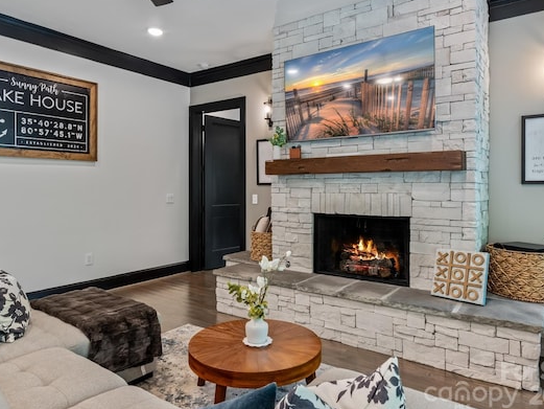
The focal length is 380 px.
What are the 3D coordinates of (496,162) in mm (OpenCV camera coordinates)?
(1993, -372, 3397)

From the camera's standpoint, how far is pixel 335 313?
3.21 meters

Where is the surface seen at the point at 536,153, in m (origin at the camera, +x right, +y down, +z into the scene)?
(2.21, -0.43, 3.20)

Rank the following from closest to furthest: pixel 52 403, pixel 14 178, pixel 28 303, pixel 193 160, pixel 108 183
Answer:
pixel 52 403 < pixel 28 303 < pixel 14 178 < pixel 108 183 < pixel 193 160

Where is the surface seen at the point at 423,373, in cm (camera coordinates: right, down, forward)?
(104, 116, 265)

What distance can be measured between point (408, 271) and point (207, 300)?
2201 mm

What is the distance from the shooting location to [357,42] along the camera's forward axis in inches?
137

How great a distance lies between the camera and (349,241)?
12.5ft

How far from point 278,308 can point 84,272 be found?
244 cm

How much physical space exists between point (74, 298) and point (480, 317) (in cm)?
280

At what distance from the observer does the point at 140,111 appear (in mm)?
5031

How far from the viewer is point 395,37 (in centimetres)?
328

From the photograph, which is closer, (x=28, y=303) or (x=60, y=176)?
(x=28, y=303)

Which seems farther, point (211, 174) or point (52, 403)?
point (211, 174)

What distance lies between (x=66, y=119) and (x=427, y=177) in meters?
3.81

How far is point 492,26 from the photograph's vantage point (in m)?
3.36

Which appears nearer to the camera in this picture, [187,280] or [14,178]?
[14,178]

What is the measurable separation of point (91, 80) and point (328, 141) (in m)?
2.90

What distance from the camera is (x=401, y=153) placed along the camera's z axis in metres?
3.25

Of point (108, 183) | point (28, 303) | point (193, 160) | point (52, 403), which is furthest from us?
point (193, 160)

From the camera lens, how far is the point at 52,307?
260 centimetres

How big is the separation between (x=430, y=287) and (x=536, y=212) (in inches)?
43.5

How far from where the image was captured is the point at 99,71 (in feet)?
15.1
